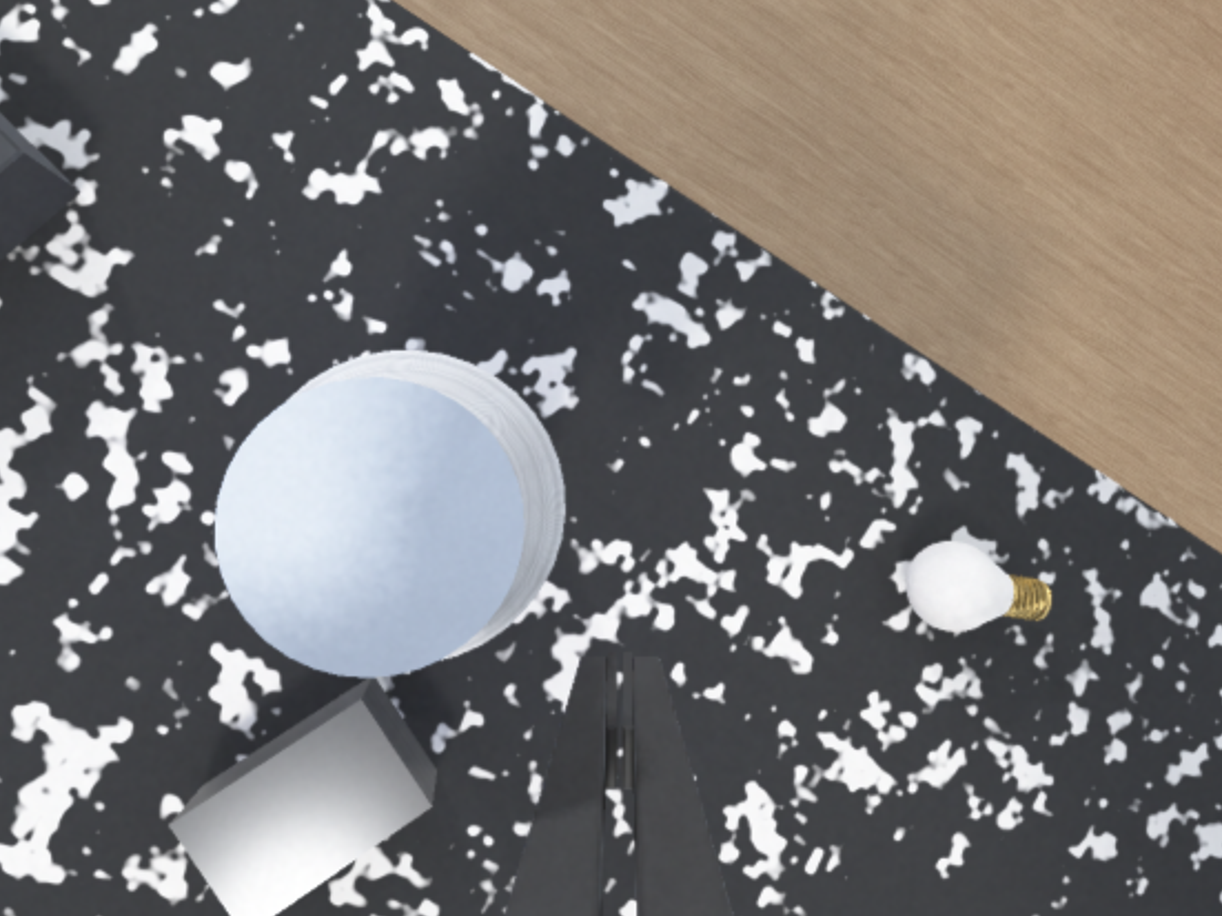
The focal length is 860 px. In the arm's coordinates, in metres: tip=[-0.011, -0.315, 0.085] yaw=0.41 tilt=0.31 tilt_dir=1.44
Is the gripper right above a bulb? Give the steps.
Bulb: pixel (970, 588)
Where the gripper would land: (561, 593)
Gap right in the image: about 0.107 m
Gap up in the image: about 0.003 m
Image right, in the arm's axes = (cos(yaw), sin(yaw)) = (cos(0.41), sin(0.41)) = (0.917, 0.399)
Image up, in the arm's axes = (-sin(yaw), cos(yaw)) = (-0.399, 0.917)
Move = gap right * image right + gap up * image up = 0.107 * (0.917, 0.399) + 0.003 * (-0.399, 0.917) = (0.097, 0.045) m
Goal = tip + move = (-0.011, -0.315) + (0.097, 0.045) = (0.086, -0.270) m
Length of the move = sqrt(0.097^2 + 0.045^2) = 0.107 m
Lined up (within 0.02 m)? 0.107 >= 0.02, so no
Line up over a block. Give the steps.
Block: pixel (307, 803)
Where the gripper would land: (561, 593)
Gap right in the image: about -0.061 m
Gap up in the image: about -0.045 m
Image right, in the arm's axes = (cos(yaw), sin(yaw)) = (cos(0.41), sin(0.41)) = (0.917, 0.399)
Image up, in the arm's axes = (-sin(yaw), cos(yaw)) = (-0.399, 0.917)
Move = gap right * image right + gap up * image up = -0.061 * (0.917, 0.399) + (-0.045) * (-0.399, 0.917) = (-0.038, -0.066) m
Goal = tip + move = (-0.011, -0.315) + (-0.038, -0.066) = (-0.049, -0.381) m
Length of the move = sqrt((-0.038)^2 + (-0.066)^2) = 0.076 m
Lined up before the move (within 0.02 m)? 0.076 >= 0.02, so no
